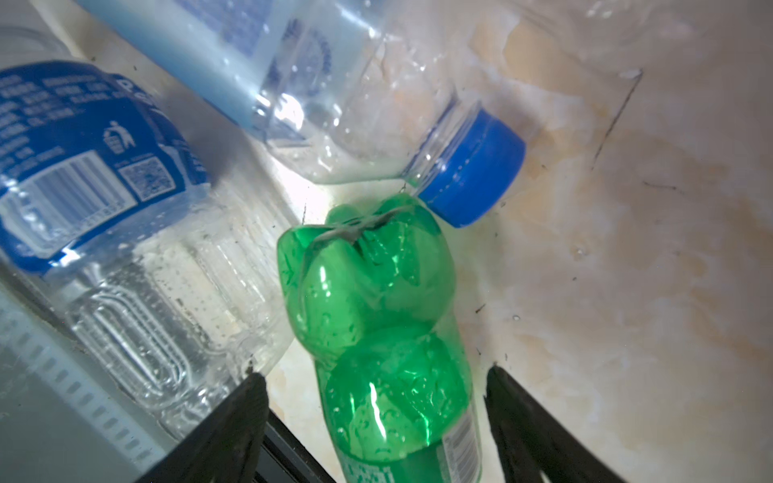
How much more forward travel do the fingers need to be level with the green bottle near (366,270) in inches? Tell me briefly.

I'd say 0.3 in.

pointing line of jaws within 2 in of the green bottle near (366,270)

yes

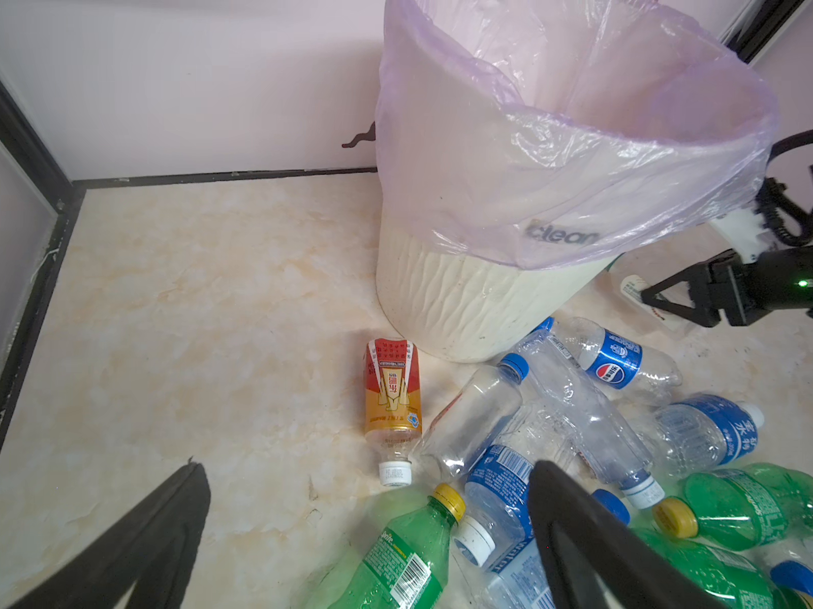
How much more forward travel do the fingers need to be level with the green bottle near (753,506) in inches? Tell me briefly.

I'd say 5.2 in.

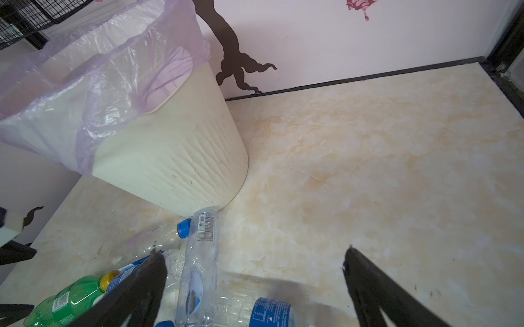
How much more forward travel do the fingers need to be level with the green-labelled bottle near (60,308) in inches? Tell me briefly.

I'd say 4.4 in.

